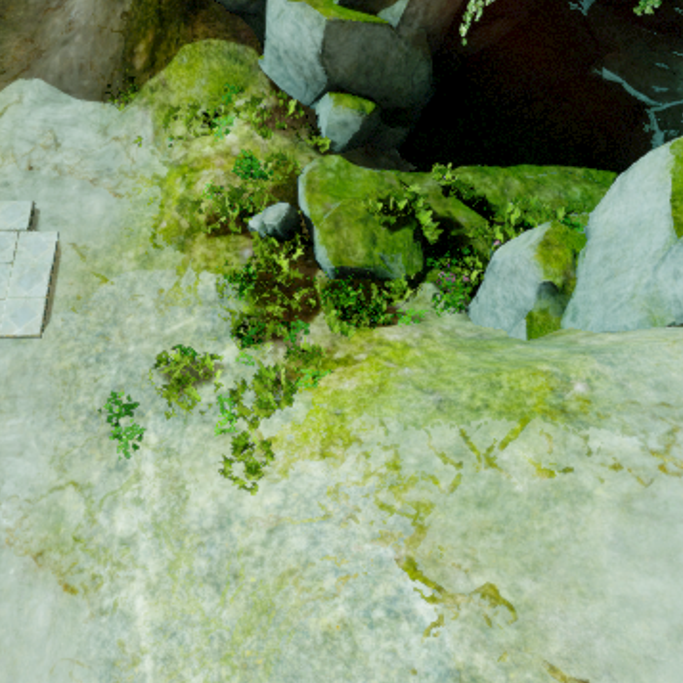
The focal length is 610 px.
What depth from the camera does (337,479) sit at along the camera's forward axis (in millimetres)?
8468

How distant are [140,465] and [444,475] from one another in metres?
5.30

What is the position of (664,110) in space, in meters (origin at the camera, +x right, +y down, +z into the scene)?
(7.99, -5.96, 16.33)

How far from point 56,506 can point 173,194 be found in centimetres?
650

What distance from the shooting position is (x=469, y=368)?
845 cm

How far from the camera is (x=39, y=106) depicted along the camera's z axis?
13.2 m

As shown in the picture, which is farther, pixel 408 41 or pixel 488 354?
pixel 408 41

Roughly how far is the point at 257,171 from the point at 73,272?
14.2 feet

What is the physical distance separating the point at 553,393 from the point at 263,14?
998 centimetres

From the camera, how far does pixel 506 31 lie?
1465 cm

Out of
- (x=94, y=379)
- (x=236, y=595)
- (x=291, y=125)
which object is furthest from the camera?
(x=291, y=125)

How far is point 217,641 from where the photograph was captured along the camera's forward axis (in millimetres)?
8464

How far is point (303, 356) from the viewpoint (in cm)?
1093

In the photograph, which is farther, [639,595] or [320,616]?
[320,616]

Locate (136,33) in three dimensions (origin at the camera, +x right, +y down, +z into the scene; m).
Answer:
(-4.79, -7.24, 12.94)

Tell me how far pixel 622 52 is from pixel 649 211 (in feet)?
38.1

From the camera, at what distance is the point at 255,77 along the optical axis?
42.4ft

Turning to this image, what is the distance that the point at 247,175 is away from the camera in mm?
12133

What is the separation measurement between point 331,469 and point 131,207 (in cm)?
744

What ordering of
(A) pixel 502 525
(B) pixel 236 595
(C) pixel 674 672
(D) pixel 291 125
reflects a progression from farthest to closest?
(D) pixel 291 125 > (B) pixel 236 595 > (A) pixel 502 525 > (C) pixel 674 672

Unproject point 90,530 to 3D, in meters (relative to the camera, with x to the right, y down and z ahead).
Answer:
(-4.04, 2.98, 9.77)

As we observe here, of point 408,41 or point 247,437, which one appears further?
point 408,41

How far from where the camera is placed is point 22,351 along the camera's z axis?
1097 cm
